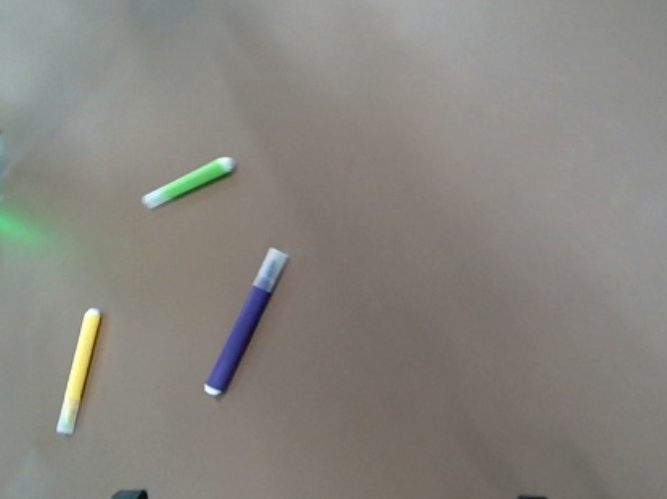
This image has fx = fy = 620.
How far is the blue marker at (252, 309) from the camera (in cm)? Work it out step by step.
Real span ≈ 13.1 cm
Edge pixels: (211, 395), (280, 252)
Span in pixels = sqrt((280 - 211)^2 + (395 - 252)^2) = 159 px
Distance from the camera = focal length * real span / span in pixels = 620 * 13.1 / 159 = 51.1 cm
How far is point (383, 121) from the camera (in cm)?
50.5
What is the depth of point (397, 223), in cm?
46.0
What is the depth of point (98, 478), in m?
0.585
